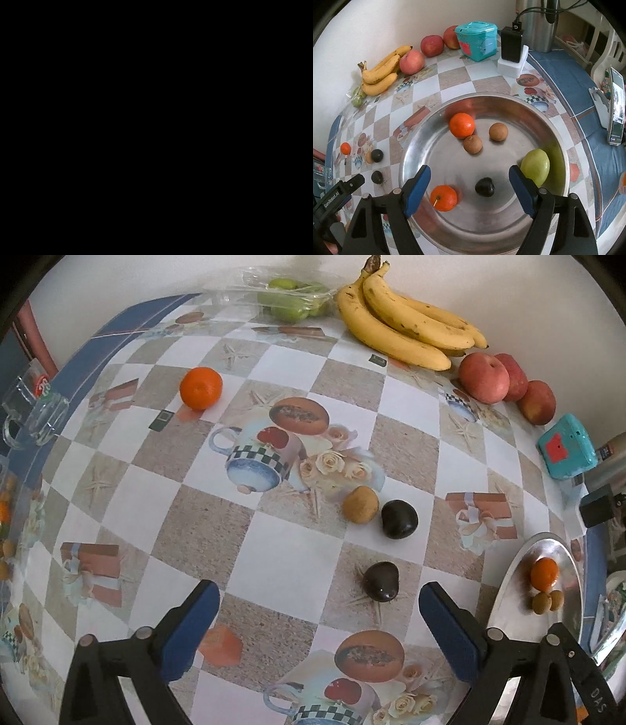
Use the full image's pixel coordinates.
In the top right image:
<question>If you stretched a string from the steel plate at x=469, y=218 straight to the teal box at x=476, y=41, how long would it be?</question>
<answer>roughly 32.0 cm</answer>
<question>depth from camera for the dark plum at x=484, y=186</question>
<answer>roughly 13.7 cm</answer>
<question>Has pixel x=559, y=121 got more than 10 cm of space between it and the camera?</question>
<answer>yes</answer>
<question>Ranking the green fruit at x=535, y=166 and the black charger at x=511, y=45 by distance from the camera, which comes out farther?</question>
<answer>the black charger</answer>
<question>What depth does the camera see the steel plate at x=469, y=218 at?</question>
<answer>roughly 14.2 cm</answer>
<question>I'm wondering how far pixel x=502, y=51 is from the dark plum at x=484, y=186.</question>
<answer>roughly 23.1 cm</answer>
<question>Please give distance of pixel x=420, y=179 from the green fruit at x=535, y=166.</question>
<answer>roughly 12.1 cm</answer>
